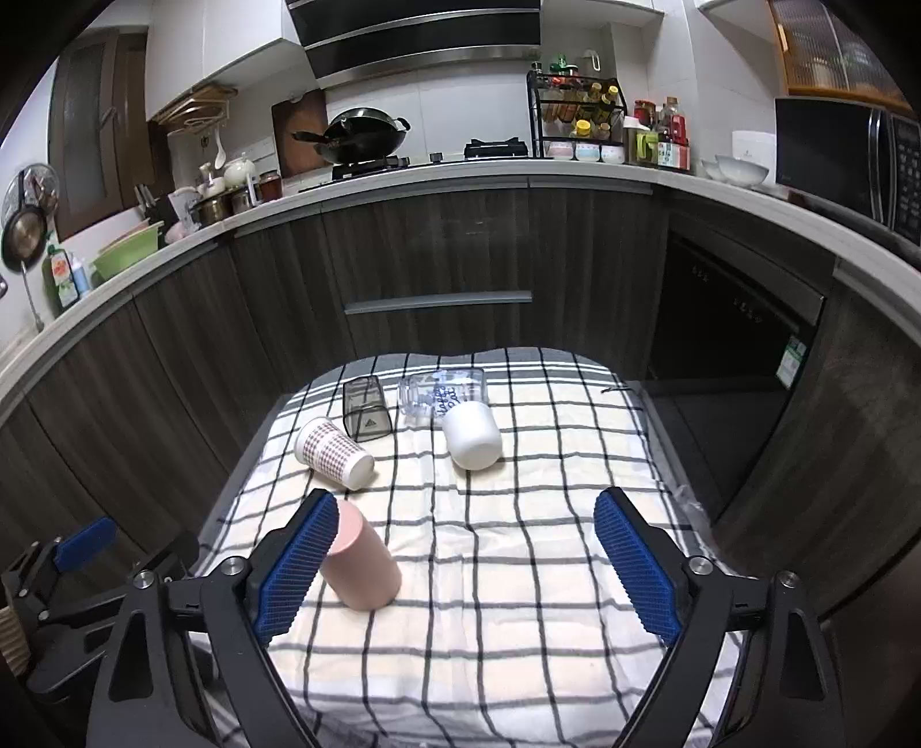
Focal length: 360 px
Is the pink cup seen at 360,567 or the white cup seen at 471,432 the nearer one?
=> pink cup
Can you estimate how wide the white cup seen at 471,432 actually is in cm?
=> 6.3
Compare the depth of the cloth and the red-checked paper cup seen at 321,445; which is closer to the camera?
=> cloth
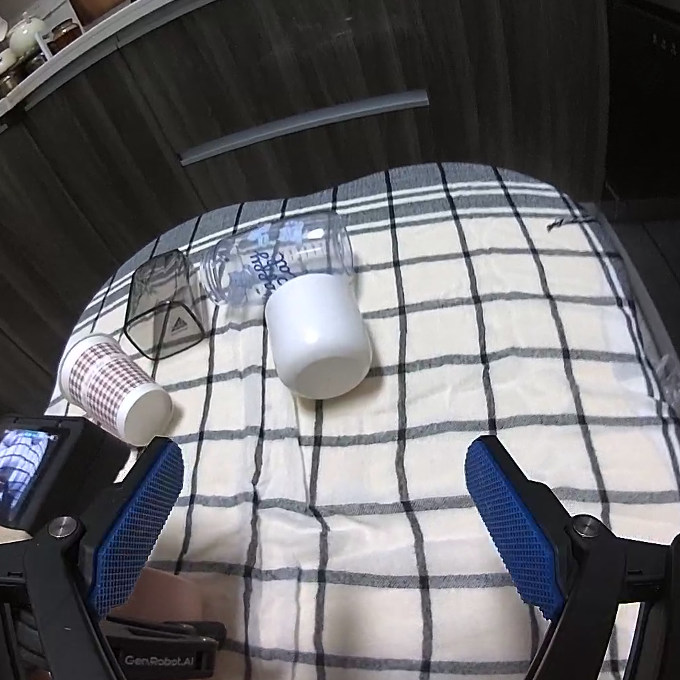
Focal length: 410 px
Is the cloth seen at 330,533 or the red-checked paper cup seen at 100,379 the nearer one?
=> cloth
